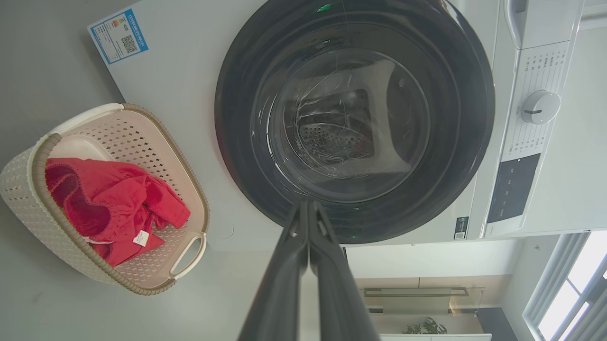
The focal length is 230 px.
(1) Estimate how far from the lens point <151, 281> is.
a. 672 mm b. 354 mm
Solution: b
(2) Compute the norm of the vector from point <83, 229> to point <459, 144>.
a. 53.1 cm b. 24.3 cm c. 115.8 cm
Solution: a
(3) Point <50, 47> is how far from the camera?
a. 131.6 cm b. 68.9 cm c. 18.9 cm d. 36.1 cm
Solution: d
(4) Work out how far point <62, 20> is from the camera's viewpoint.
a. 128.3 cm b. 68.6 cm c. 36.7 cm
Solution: c
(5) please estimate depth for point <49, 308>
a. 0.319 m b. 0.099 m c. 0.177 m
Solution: a
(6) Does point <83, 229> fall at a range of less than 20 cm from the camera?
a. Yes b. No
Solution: b
